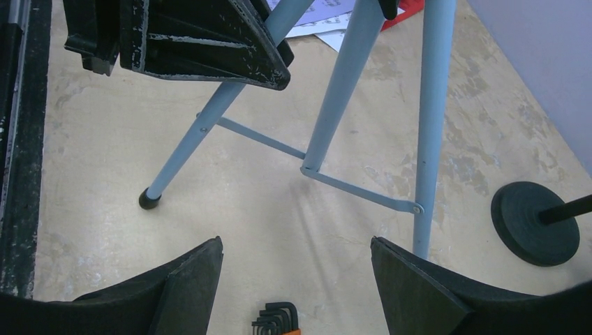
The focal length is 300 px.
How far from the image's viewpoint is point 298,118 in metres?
0.408

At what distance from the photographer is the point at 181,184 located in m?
0.346

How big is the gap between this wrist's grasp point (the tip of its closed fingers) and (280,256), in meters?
0.191

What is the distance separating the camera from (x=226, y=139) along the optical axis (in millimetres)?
379

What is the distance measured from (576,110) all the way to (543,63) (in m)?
0.092

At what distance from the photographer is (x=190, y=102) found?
0.395m

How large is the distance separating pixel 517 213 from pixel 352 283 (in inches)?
9.08

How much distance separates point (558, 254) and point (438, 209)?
0.148 meters

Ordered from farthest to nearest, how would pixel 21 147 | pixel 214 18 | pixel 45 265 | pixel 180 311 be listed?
1. pixel 21 147
2. pixel 45 265
3. pixel 214 18
4. pixel 180 311

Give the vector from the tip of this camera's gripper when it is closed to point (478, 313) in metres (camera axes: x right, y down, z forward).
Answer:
(0.038, -0.007, -0.086)

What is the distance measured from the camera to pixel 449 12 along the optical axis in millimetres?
133

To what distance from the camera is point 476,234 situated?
37.2 cm

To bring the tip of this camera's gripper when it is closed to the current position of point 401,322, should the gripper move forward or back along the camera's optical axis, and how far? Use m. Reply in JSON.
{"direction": "back", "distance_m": 0.042}

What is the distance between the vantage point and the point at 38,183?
324 mm

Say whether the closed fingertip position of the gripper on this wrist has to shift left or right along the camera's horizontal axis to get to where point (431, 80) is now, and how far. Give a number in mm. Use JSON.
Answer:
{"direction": "right", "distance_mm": 67}

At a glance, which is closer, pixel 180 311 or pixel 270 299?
pixel 180 311

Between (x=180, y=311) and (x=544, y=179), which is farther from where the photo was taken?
(x=544, y=179)

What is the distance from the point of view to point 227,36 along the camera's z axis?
14.8 cm

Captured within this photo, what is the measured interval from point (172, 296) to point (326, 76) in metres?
0.409

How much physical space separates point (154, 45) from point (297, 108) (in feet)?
0.921

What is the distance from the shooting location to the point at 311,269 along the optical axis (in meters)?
0.326

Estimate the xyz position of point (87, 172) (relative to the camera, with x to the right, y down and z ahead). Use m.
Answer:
(-0.240, 0.001, 0.337)

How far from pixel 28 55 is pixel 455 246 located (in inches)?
23.38

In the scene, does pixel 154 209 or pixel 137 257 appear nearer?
pixel 137 257

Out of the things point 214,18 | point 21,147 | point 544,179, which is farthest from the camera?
point 544,179

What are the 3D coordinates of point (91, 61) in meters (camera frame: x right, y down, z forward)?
(-0.087, -0.046, 0.125)

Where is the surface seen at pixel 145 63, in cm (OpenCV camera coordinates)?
(-7.4, -5.1, 14.2)
